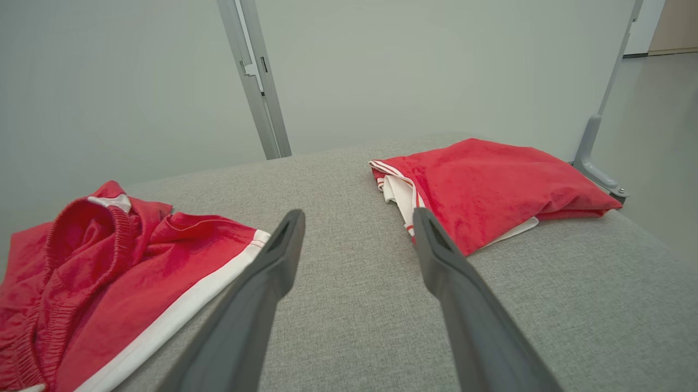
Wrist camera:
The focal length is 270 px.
Q: Estimate how far from the lens the shorts seen at x=108, y=261 is. Use centimeters. Roughly is fine.
A: 23cm
Q: Estimate how far from the lens the spot at pixel x=256, y=36 is. Use centimeters. Roughly is fine.
A: 62cm
Q: Estimate how far from the lens the spot at pixel x=72, y=279 is. Use centimeters. Roughly is fine.
A: 21cm
Q: Estimate how far from the lens the spot at pixel x=476, y=81 is. Use centimeters. Roughly is fine.
A: 74cm
Q: Estimate how far from the lens the spot at pixel x=257, y=136 is. Use centimeters. Roughly is fine.
A: 74cm
Q: Estimate how far from the lens the spot at pixel x=79, y=262 is. Use centimeters. Roughly is fine.
A: 22cm
Q: Find the depth of the folded garment seen at x=490, y=184. Use centimeters. Roughly is fine.
A: 27cm
Q: If I drew a straight line from the shorts seen at x=108, y=261 to the folded garment seen at x=490, y=184, how long would it be? Use centimeters. Roughly is fine.
A: 37cm
